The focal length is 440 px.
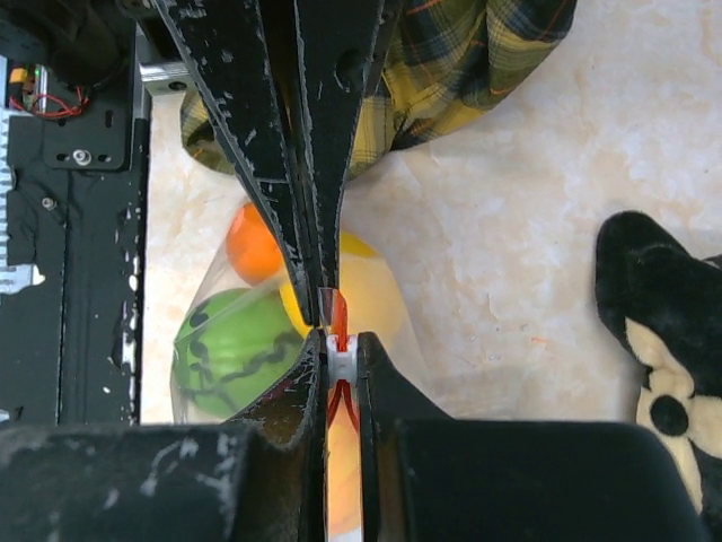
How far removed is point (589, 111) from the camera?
0.41 metres

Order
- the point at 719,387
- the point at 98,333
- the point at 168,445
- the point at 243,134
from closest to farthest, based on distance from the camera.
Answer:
the point at 168,445 → the point at 243,134 → the point at 719,387 → the point at 98,333

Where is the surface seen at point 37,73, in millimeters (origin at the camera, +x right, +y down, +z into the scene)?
(-279, -173, 378)

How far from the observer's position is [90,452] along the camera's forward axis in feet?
0.10

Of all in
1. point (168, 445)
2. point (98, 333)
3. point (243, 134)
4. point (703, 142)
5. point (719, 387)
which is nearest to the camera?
point (168, 445)

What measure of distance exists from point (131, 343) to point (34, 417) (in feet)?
0.33

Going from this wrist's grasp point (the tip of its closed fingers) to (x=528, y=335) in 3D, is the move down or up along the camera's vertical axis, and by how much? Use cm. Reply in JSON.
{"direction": "down", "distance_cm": 3.5}

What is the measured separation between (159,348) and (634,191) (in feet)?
1.49

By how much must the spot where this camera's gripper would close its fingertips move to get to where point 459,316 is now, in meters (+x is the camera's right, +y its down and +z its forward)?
(0.092, 0.018, 0.247)

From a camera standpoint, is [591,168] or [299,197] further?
[591,168]

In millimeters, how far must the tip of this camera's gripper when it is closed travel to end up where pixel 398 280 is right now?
250

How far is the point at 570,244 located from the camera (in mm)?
402

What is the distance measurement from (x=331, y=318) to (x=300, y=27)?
8.0 cm

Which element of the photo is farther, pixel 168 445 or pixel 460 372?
pixel 460 372

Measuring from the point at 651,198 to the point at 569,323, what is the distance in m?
0.14

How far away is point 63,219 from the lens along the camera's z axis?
1.250 ft

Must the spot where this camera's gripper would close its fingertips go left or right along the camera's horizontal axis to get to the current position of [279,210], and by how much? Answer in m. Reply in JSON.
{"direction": "left", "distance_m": 0.018}

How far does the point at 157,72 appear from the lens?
5.57 inches

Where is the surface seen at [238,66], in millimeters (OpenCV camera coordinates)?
(-26, -45, 94)

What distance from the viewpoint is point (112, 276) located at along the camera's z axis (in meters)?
0.38

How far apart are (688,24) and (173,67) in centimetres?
49.4

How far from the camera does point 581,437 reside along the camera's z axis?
0.110 feet

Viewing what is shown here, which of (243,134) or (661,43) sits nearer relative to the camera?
(243,134)

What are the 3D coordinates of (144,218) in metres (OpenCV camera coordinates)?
(-0.193, -0.050, 0.392)

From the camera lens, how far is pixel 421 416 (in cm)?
7.7

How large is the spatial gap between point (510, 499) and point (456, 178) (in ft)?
1.29

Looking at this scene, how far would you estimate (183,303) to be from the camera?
38.8 cm
